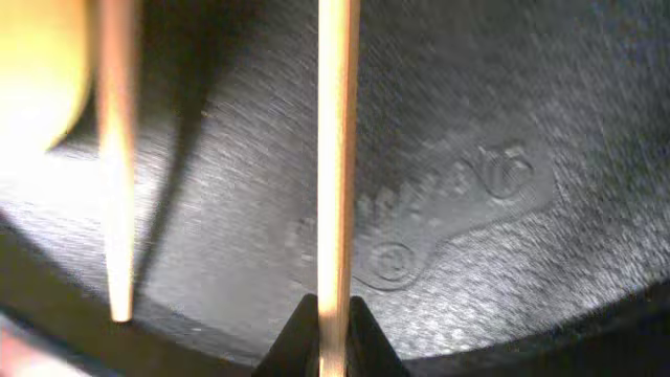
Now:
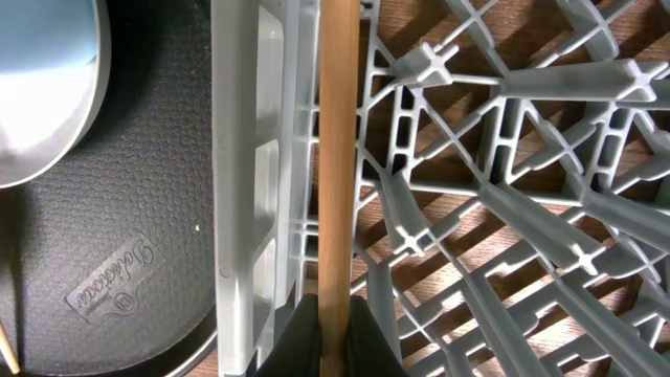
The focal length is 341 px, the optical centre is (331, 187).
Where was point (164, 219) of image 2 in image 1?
[620, 97]
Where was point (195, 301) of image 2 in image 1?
[562, 302]
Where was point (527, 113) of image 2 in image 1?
out of view
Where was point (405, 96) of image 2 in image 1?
out of view
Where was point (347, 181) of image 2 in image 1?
moved
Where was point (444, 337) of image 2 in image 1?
out of view
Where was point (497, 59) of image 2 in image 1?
out of view
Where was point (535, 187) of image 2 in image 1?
out of view
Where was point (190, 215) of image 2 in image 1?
out of view
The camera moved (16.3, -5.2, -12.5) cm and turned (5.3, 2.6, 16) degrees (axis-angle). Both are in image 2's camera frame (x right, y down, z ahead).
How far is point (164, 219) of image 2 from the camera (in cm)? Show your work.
Match in image 1: (620, 97)
Lens distortion: small
With the camera's turn undone = (620, 97) rotated by (-5.3, -2.6, -16) degrees = (558, 63)
Parallax in x = 558 - 164 = 394 px
Pixels from centre = 558 - 331 = 227 px
Depth = (focal length * move right - pixels from centre * move ahead) / parallax = (341 * 16.3 - 227 * (-12.5)) / 394 = (5558.3 - (-2837.5)) / 394 = 8395.8 / 394 = 21.3 cm
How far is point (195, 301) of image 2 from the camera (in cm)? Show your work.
Match in image 1: (562, 302)
Lens distortion: small
With the camera's turn undone = (562, 302) rotated by (-5.3, -2.6, -16) degrees = (573, 267)
Parallax in x = 573 - 195 = 378 px
Pixels from centre = 573 - 331 = 242 px
Depth = (focal length * move right - pixels from centre * move ahead) / parallax = (341 * 16.3 - 242 * (-12.5)) / 378 = (5558.3 - (-3025)) / 378 = 8583.3 / 378 = 22.7 cm
